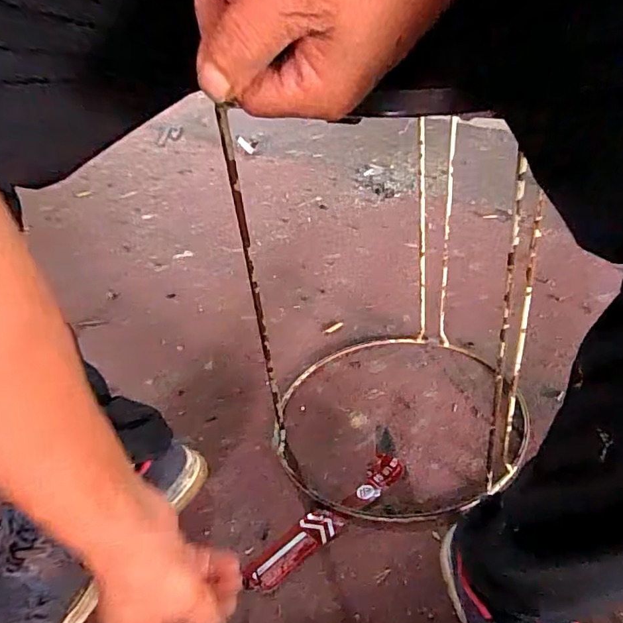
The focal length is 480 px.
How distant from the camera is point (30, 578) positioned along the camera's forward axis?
47.3 centimetres

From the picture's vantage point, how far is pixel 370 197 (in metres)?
1.378

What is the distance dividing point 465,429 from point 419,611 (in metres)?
0.268

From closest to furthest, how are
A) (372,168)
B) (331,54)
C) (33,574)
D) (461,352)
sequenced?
(331,54)
(33,574)
(461,352)
(372,168)

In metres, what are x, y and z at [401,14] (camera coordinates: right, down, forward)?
(0.048, -0.139, 0.254)

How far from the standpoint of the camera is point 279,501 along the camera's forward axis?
22.73 inches

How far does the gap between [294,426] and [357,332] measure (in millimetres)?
248

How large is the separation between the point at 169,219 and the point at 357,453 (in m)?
1.003

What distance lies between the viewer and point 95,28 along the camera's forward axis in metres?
0.409

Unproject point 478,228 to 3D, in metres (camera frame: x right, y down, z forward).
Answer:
(0.429, -0.202, 1.194)

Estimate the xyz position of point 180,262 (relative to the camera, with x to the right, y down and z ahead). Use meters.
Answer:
(-0.271, -0.094, 1.189)

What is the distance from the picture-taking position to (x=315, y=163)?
1.669 metres

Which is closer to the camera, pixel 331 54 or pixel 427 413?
pixel 331 54

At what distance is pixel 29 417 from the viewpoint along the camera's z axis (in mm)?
268

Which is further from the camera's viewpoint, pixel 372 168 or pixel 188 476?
pixel 372 168

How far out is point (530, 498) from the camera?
303 millimetres

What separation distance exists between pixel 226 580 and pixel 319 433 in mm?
289

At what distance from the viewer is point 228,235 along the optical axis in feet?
4.073

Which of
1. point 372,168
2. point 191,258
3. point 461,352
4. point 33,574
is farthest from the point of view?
point 372,168

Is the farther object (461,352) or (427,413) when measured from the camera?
(461,352)

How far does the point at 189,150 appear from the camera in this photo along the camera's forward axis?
5.488 ft

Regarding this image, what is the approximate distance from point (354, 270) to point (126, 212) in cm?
70.0

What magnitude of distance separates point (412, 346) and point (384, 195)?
687mm
